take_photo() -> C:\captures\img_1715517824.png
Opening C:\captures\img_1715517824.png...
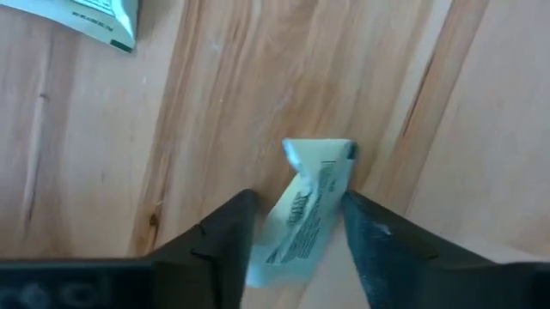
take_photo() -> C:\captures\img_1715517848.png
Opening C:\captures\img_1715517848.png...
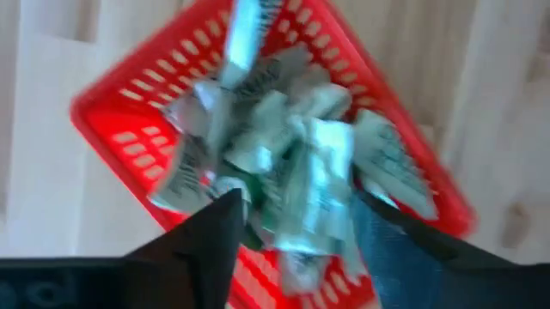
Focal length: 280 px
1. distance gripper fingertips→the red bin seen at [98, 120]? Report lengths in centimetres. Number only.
9.4
